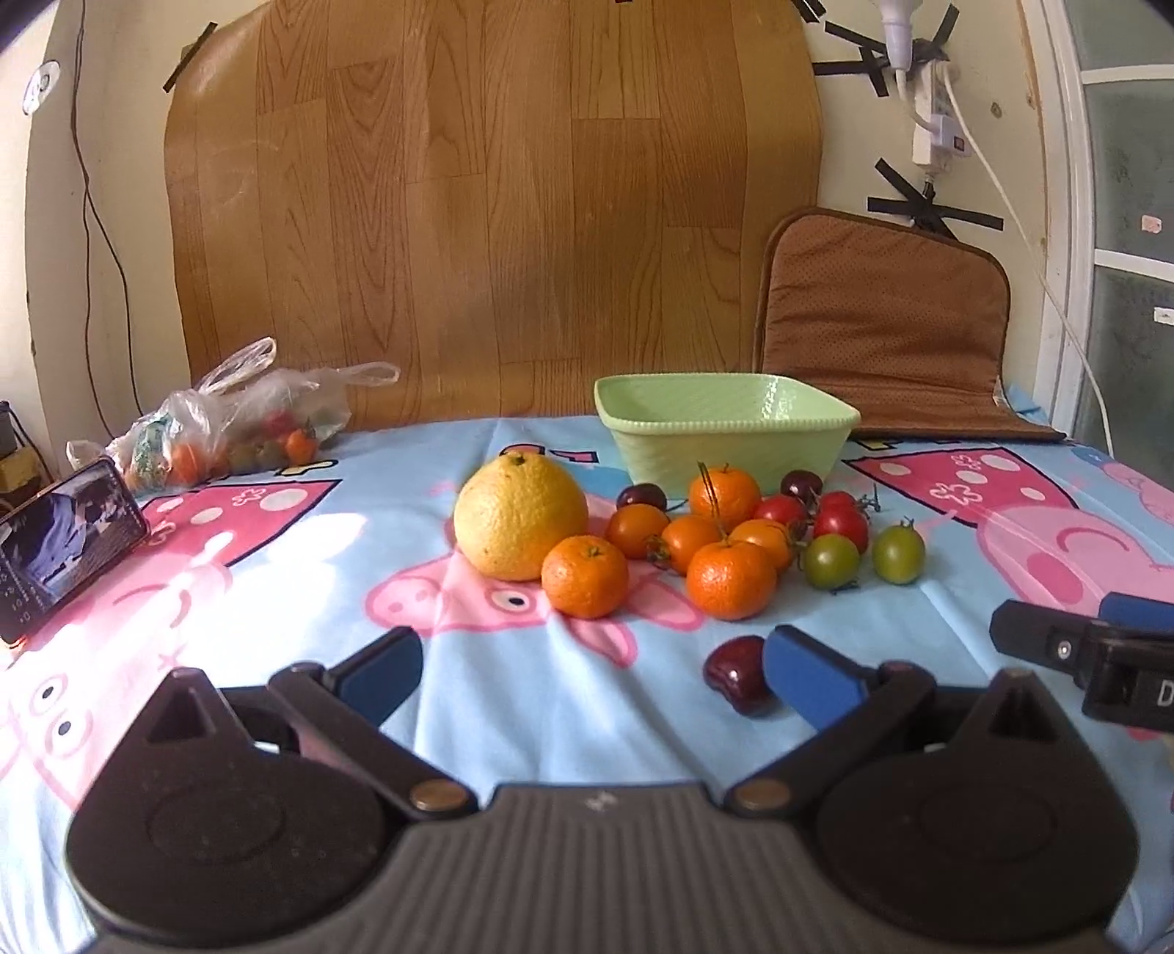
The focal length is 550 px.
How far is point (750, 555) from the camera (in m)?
0.226
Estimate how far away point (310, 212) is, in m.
0.479
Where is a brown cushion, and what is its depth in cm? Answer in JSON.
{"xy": [885, 331], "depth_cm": 56.3}
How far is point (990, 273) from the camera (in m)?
0.538
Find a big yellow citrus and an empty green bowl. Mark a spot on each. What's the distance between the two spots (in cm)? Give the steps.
Big yellow citrus: at (519, 516), depth ≈ 24.6 cm
Empty green bowl: at (723, 430), depth ≈ 31.2 cm
Difference across the image ≈ 11.9 cm
Depth difference = 31.2 − 24.6 = 6.6 cm
Distance = √(difference across the image² + depth difference²) = √(11.9² + 6.6²) = 13.6 cm
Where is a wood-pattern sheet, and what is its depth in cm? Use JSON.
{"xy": [492, 221], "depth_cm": 50.1}
